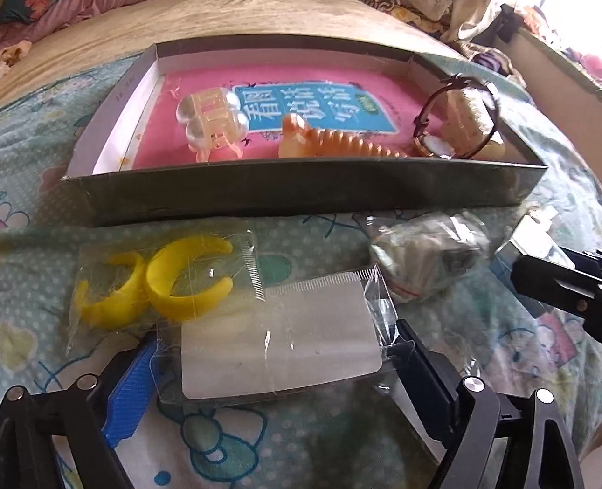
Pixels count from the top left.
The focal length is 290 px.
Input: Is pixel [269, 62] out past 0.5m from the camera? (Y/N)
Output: N.
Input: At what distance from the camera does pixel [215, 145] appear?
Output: About 0.139m.
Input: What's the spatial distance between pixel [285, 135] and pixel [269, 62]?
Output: About 0.175m.
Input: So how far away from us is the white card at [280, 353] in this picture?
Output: About 0.090m.
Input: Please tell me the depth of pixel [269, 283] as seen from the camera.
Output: About 0.115m.
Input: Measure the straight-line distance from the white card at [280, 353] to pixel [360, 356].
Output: About 0.027m.
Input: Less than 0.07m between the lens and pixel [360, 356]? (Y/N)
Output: N.
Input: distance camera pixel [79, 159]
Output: About 0.099m.
